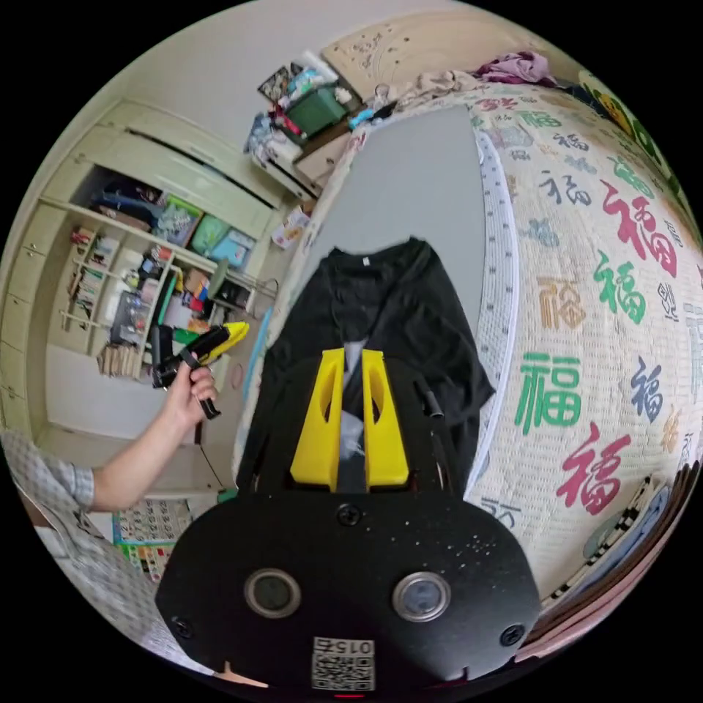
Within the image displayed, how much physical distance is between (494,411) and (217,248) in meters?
2.575

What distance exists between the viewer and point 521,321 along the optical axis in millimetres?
248

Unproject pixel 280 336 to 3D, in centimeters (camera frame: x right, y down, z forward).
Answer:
(-21.3, -6.4, 57.0)

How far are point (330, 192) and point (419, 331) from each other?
0.748m

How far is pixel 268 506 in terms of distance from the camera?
0.046 m

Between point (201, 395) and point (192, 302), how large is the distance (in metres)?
2.313

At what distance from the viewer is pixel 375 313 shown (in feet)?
1.291

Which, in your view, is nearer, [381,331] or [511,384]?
[511,384]

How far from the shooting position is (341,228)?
0.549 m

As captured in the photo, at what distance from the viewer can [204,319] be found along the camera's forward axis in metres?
2.091

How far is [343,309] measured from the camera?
0.442m

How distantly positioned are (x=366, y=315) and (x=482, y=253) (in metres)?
0.250

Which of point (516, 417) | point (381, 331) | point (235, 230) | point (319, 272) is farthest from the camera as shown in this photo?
point (235, 230)

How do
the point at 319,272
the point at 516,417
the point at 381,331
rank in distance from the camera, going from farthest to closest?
the point at 319,272
the point at 381,331
the point at 516,417

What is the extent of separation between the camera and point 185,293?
179.9 centimetres

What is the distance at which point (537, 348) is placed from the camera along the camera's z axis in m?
0.228

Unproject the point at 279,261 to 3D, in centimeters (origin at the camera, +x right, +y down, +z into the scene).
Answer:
(-75.5, -97.9, 187.5)

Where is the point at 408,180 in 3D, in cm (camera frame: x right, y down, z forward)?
(15.1, -49.3, 43.8)

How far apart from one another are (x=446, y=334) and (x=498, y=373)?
0.098 metres

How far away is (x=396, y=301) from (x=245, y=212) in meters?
2.470

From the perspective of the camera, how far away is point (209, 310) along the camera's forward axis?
6.930 feet

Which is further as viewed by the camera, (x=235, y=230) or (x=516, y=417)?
(x=235, y=230)

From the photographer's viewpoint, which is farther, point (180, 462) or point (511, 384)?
point (180, 462)
